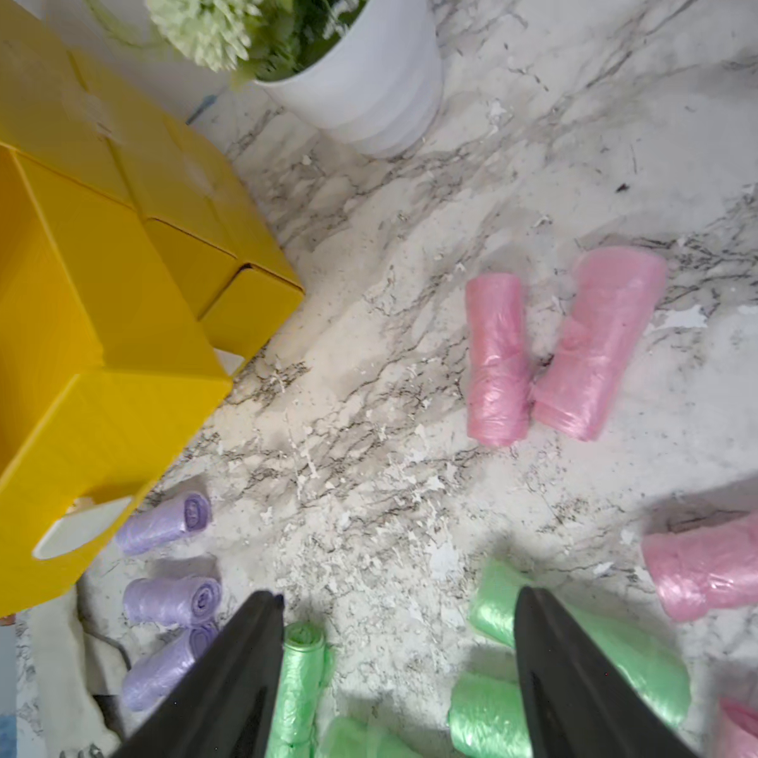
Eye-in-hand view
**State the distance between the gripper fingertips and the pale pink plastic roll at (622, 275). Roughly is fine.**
about 8 inches

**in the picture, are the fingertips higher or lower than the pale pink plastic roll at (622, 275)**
lower

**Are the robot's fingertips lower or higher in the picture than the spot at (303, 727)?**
higher

